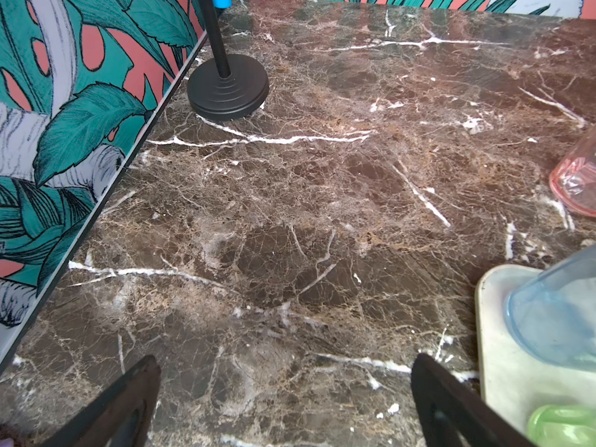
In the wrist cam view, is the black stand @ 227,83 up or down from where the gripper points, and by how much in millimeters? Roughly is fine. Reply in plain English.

Estimate: 87 millimetres up.

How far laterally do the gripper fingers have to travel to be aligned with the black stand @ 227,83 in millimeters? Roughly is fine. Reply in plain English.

Probably 68 millimetres left.

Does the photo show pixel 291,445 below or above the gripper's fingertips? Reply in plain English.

Pixel 291,445 appears below the gripper's fingertips in the photo.

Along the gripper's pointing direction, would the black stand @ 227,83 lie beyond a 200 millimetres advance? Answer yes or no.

Yes

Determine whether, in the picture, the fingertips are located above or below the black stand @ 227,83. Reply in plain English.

The fingertips appear below the black stand @ 227,83 in the picture.

